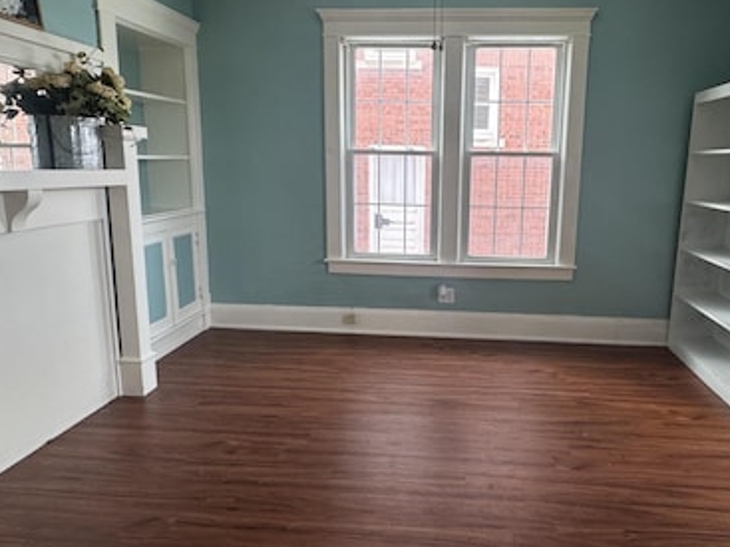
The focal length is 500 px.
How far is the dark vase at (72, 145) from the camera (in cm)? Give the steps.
Opposite edges: (33, 142), (101, 142)
Real span: about 31.1 cm
Span in the image = 101 - 33 = 68 px
Depth = focal length * real span / span in the image = 500 * 31.1 / 68 = 228.7 cm
